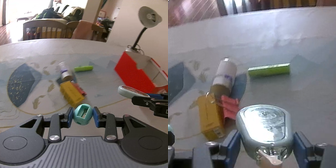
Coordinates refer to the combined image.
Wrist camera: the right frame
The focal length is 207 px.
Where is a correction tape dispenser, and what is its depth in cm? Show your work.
Position in the image: (265, 128)
Endpoints: (243, 144), (292, 137)
Size in pixels = sqrt((292 - 243)^2 + (144 - 137)^2) = 49 px
True size: about 3.1 cm
Distance from the camera = focal length * true size / size in pixels = 207 * 3.1 / 49 = 13.1 cm
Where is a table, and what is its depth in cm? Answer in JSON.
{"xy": [299, 31], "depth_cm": 48.6}
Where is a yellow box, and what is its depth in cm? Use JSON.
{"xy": [211, 119], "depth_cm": 29.0}
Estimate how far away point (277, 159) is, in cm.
11.7
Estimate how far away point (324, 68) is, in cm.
38.1
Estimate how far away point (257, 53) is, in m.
0.446
